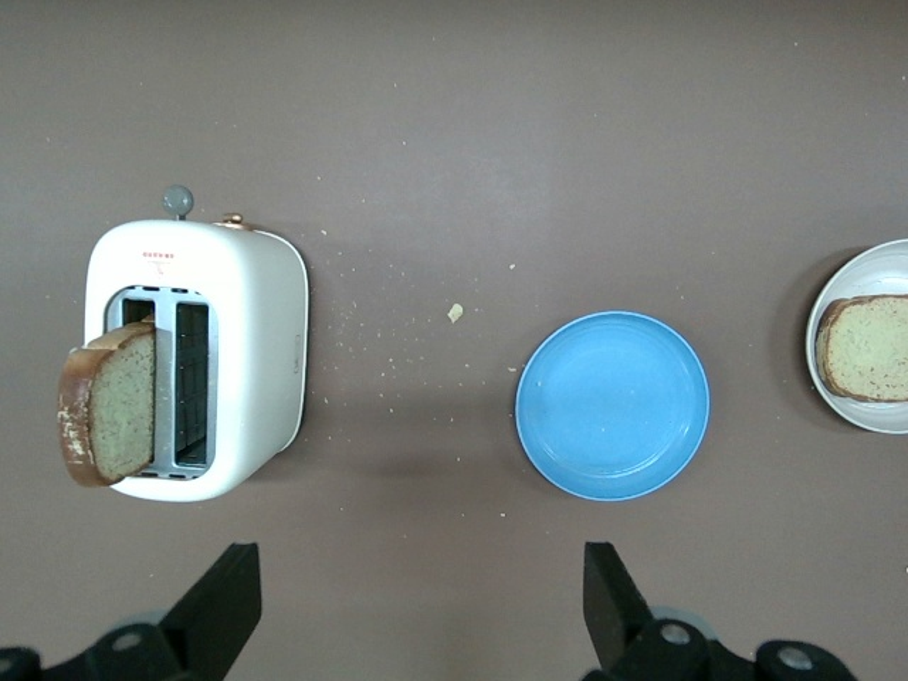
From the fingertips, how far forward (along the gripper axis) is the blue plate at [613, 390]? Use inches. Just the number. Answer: 16
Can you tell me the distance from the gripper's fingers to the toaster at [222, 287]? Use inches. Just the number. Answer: 13
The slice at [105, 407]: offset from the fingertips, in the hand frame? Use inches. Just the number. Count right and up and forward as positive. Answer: -9, 0, 8
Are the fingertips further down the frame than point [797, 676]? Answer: no
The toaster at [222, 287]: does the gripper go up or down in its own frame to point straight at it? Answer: up
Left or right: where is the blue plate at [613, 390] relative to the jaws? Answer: right
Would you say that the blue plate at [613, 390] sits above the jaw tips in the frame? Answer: yes
